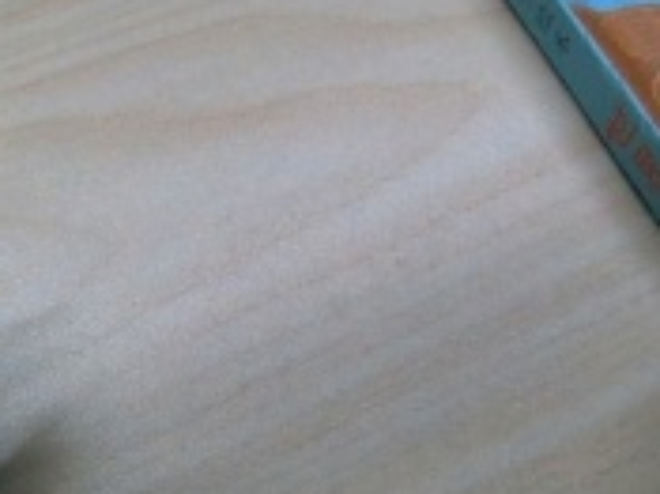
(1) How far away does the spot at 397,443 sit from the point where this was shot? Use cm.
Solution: Roughly 10.0 cm
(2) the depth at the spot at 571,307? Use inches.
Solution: Roughly 4.3 in
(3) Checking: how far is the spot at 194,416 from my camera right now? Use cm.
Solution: Roughly 10.1 cm
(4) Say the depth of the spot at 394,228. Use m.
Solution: Roughly 0.115 m
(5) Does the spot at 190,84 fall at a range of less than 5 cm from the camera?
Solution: No
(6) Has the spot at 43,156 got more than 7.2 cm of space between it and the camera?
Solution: Yes
